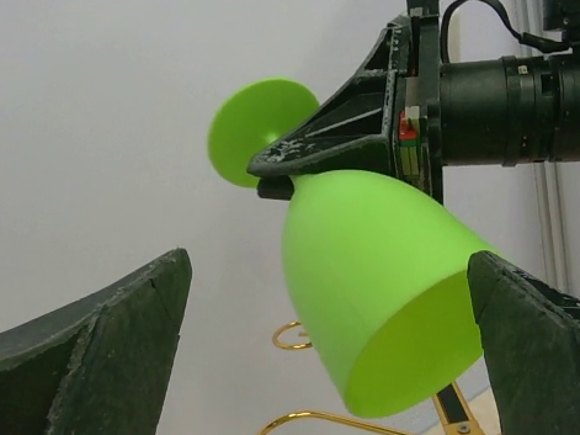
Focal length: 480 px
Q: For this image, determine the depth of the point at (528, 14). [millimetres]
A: 741
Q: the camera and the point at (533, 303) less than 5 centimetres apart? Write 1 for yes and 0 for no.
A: 0
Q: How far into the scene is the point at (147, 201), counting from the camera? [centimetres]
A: 50.8
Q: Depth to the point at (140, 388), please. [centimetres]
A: 11.6
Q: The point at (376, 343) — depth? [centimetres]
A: 16.3
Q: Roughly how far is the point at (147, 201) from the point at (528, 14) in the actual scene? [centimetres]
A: 66.4
